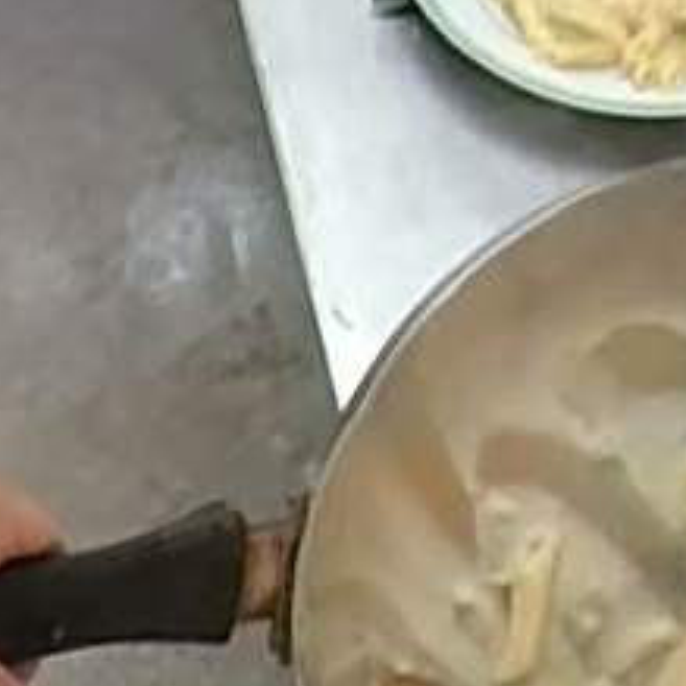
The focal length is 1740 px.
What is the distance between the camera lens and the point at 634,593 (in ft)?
1.818

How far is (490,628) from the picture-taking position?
0.540 meters

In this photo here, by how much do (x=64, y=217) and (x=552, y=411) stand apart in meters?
1.286

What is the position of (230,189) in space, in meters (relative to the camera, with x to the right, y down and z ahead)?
(-0.115, -0.156, 1.774)

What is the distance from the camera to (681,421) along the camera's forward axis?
1.805 feet

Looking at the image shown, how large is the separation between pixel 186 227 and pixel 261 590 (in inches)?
51.87

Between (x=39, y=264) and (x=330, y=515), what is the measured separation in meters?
1.262

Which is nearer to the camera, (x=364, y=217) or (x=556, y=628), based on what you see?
(x=556, y=628)

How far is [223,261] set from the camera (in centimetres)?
178.4

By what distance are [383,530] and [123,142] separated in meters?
1.303

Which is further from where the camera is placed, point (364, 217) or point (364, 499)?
point (364, 217)

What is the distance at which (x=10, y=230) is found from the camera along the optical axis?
175.9cm

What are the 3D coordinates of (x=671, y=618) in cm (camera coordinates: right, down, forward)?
(10.5, 8.8, 55.9)

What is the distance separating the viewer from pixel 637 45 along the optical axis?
0.757 metres

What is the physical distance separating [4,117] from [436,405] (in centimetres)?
137.0

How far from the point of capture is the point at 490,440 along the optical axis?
1.734 ft

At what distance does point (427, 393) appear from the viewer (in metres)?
0.520

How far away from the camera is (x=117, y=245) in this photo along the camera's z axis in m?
1.768

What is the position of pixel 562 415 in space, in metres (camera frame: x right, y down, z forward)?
(0.068, 0.022, 0.536)

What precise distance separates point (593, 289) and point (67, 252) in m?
1.287
